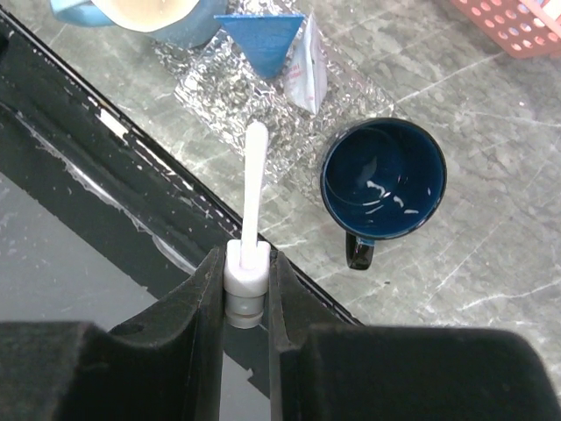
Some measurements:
<question>Between pixel (365,107) and pixel (149,352), which is at greater depth? Reply in plain English.</question>
<answer>Looks like pixel (365,107).</answer>
<question>From where this photo was taken, how far away is pixel (228,362) (centimeters)? Round it. Reply in plain English.</question>
<answer>Close to 41 cm.</answer>
<question>Please compute the straight-line distance between pixel (265,17) and pixel (228,362). Use centimeters. Round it. Reply in plain English.</question>
<answer>34 cm</answer>
<question>Roughly how far is pixel (397,221) from pixel (365,107) in the actual scene (centimeters)? Round it. Reply in plain English.</question>
<answer>Best guess: 11 cm.</answer>
